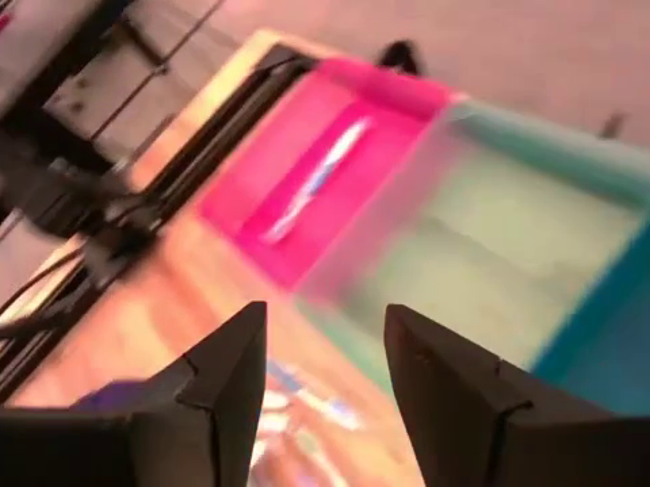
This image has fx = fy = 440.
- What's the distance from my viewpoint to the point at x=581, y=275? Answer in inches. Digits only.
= 14.6
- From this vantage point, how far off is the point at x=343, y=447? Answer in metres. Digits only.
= 0.382
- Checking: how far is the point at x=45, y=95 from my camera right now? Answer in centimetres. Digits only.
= 80.5
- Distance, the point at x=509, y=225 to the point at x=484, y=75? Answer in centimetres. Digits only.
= 145.4
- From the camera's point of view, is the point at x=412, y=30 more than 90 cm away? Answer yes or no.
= yes
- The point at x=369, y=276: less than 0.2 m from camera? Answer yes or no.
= no
